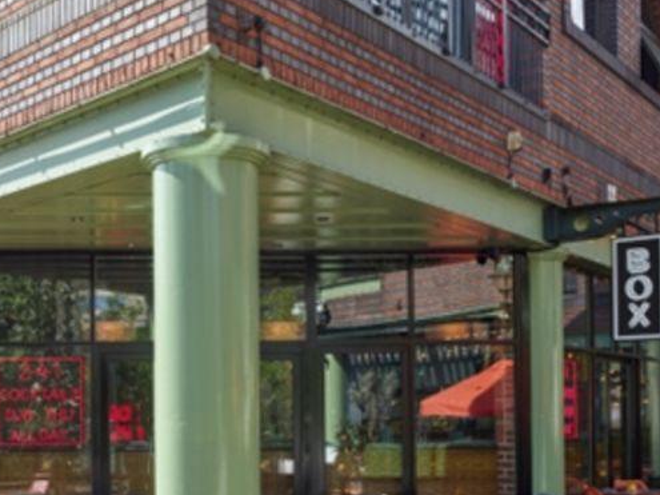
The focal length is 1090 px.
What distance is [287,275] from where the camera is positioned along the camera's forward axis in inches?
438

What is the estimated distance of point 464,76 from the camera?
9162 mm

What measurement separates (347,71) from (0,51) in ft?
8.44

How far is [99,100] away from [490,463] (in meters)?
5.92

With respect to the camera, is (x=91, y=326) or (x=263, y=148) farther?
(x=91, y=326)

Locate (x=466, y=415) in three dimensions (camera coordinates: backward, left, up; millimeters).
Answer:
(-10927, -1334, -1652)

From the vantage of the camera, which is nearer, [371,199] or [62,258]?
[371,199]

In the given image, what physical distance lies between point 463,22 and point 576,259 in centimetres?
287

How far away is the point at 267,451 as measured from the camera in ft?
35.7

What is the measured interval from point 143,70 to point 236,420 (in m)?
2.19

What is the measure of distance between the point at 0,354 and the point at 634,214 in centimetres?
621

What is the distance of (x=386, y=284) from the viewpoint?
11.1m

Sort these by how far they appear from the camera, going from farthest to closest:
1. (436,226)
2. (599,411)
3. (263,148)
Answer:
(599,411)
(436,226)
(263,148)

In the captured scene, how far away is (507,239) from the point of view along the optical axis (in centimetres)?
1047

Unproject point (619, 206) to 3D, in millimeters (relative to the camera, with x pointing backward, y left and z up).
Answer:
(-10291, -2679, 388)

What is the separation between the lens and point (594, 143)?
1193 centimetres

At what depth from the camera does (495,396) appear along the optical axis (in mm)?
10934

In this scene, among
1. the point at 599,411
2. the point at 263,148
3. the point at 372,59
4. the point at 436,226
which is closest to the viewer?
the point at 263,148

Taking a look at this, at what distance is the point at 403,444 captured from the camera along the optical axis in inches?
428

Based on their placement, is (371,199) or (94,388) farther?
(94,388)

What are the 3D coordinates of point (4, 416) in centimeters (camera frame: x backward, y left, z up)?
(-1073, 321, -167)

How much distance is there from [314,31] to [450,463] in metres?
5.33

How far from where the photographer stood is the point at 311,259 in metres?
11.0
